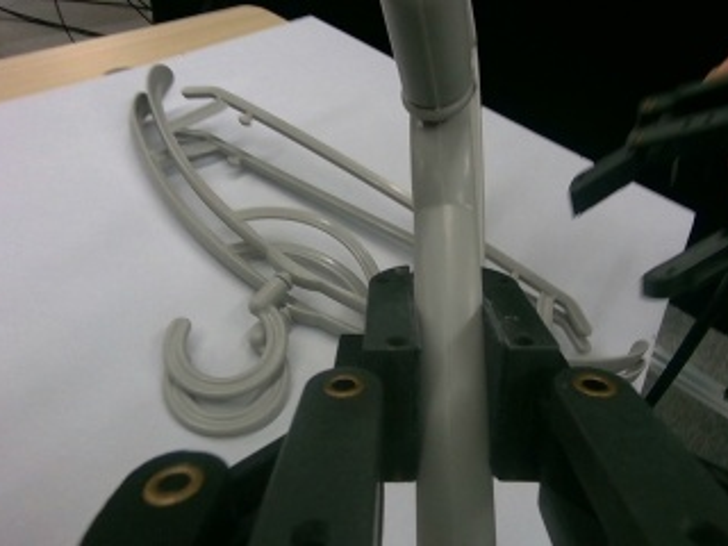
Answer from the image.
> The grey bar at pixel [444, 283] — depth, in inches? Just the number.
3.8
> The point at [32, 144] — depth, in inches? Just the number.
14.5
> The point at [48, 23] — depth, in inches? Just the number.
66.8
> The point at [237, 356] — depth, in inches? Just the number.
11.2
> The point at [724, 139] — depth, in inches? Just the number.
9.3
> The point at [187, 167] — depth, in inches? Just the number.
13.7
